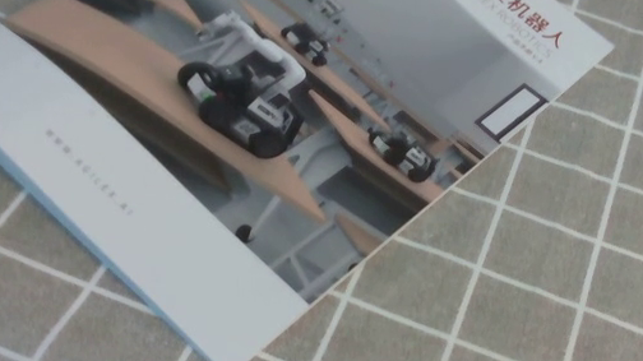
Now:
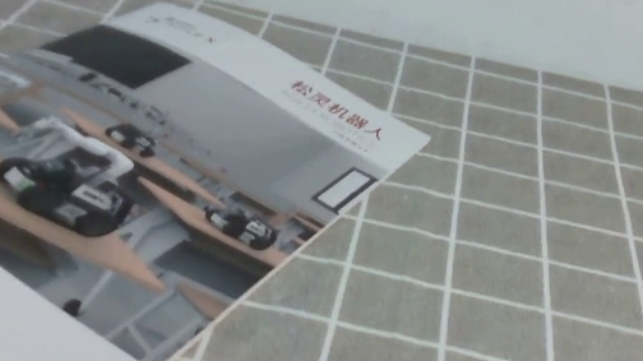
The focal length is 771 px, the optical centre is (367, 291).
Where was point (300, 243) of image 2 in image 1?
[457, 176]
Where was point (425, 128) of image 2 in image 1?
[610, 32]
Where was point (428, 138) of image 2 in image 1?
[611, 46]
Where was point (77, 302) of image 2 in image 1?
[247, 228]
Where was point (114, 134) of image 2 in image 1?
[289, 36]
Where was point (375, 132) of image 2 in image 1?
[554, 37]
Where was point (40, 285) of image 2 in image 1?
[216, 208]
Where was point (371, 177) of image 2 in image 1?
[541, 98]
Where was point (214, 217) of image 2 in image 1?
[377, 141]
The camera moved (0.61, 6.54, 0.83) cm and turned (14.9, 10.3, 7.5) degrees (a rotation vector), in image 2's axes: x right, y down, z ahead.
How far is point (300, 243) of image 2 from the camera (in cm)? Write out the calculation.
Match in image 1: (457, 176)
Lens distortion: small
Without the rotation = (457, 176) rotated by (-14.9, -10.3, -7.5) degrees = (315, 376)
Disparity in y = 376 − 243 = 133 px
Pixels from centre = 376 − 291 = 85 px
Depth = (focal length × move down − pixels from centre × move ahead) / disparity = (771 × 6.54 − 85 × 0.83) / 133 = (5042.34 − 70.55) / 133 = 4971.79 / 133 = 37.4 cm
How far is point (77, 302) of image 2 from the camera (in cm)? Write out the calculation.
Match in image 1: (247, 228)
Lens distortion: small
Without the rotation = (247, 228) rotated by (-14.9, -10.3, -7.5) degrees = (102, 459)
Disparity in y = 459 − 302 = 157 px
Pixels from centre = 459 − 291 = 168 px
Depth = (focal length × move down − pixels from centre × move ahead) / disparity = (771 × 6.54 − 168 × 0.83) / 157 = (5042.34 − 139.44) / 157 = 4902.9 / 157 = 31.2 cm
